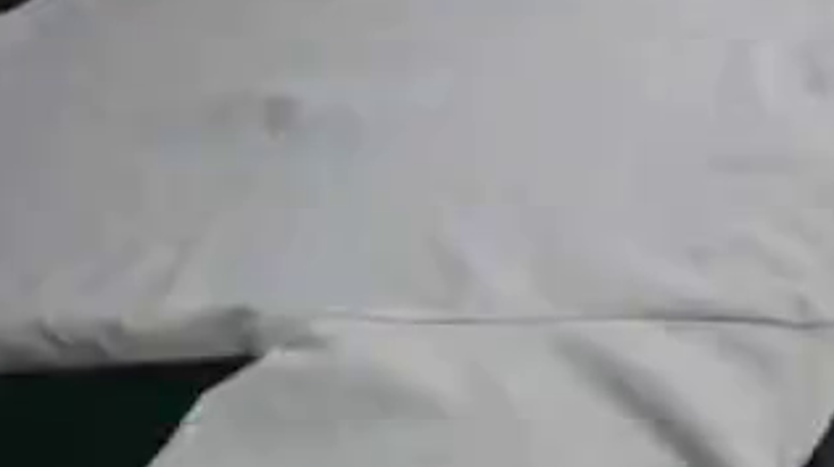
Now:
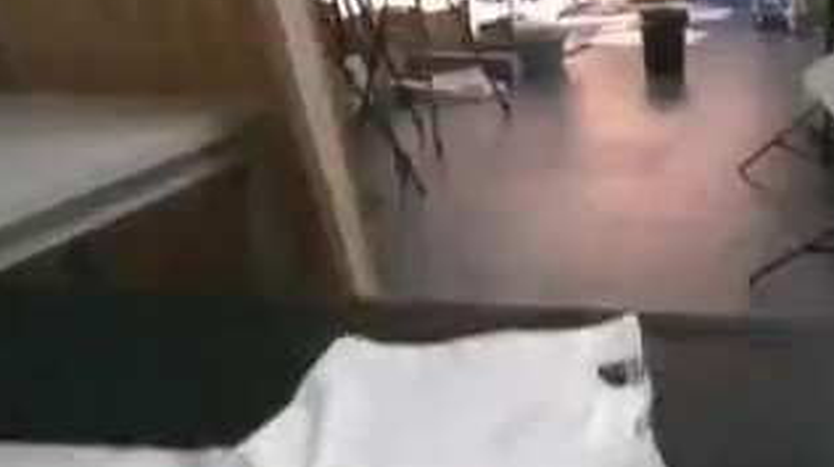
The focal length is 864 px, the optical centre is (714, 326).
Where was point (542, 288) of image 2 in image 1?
hidden
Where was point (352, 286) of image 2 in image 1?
hidden
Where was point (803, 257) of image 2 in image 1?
hidden
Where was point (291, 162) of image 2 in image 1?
out of view
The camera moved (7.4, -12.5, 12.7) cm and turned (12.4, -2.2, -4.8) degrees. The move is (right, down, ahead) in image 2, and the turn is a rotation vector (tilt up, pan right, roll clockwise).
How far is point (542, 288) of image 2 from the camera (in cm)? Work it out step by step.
Match in image 1: hidden, so can't triangulate
Depth ≈ 251.2 cm
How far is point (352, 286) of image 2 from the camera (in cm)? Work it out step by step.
Match in image 1: hidden, so can't triangulate
Depth ≈ 111.1 cm
